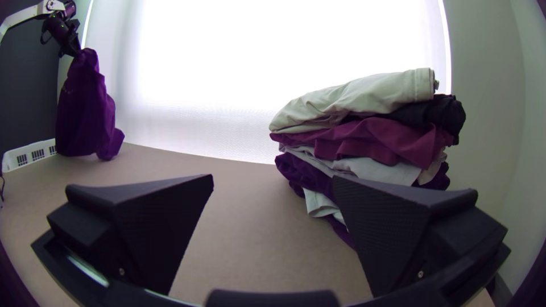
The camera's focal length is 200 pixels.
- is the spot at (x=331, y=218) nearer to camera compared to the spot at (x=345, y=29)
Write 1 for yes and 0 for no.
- 1
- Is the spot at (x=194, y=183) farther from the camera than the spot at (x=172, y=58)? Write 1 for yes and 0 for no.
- 0
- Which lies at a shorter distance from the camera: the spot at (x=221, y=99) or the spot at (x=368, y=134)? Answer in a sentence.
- The spot at (x=368, y=134) is in front.
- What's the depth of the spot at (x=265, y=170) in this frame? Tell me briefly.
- Somewhere near 53.2 cm.
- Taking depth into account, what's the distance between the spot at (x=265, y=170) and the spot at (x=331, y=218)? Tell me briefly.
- Estimated: 26.7 cm.
